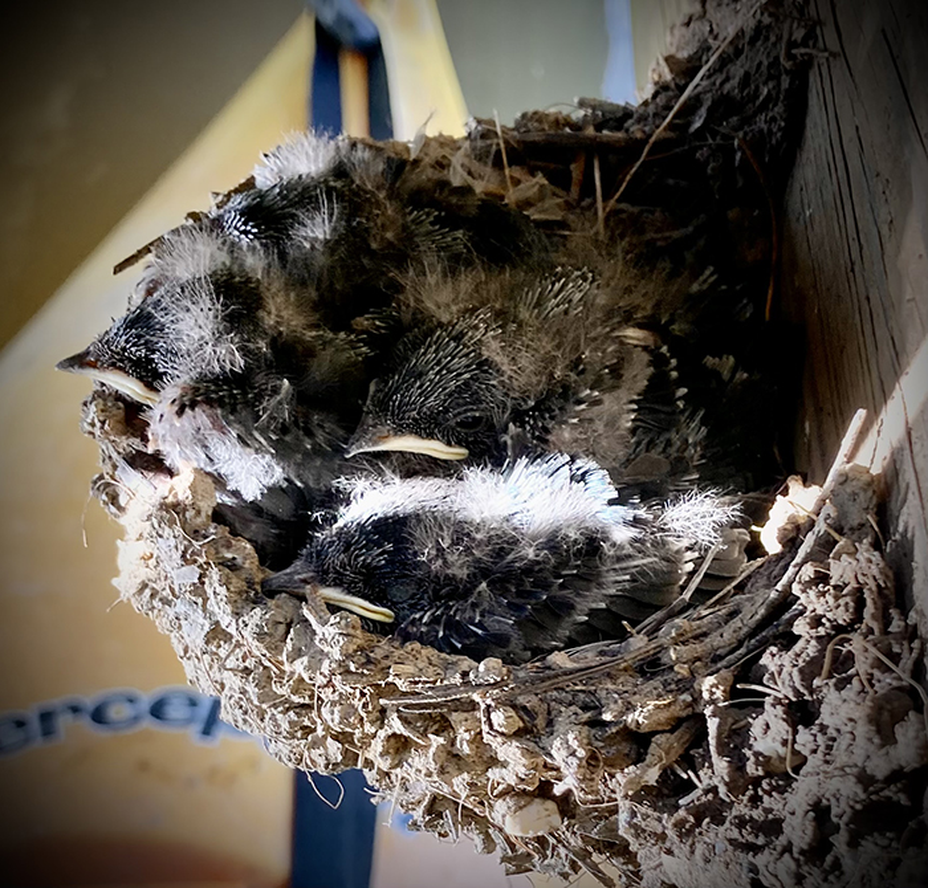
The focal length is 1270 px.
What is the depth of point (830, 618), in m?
0.16
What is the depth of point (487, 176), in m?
0.28
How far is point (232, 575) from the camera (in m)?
0.22
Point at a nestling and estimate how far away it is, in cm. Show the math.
Pixel: (503, 557)
Edge pixels: (264, 585), (717, 537)
Size in pixels = √((717 - 264)² + (585 - 537)²) = 456 px
Actual size ≈ 8.0 cm
Distance from the camera = focal length · actual size / size in pixels = 1270 · 8.0 / 456 = 22.3 cm
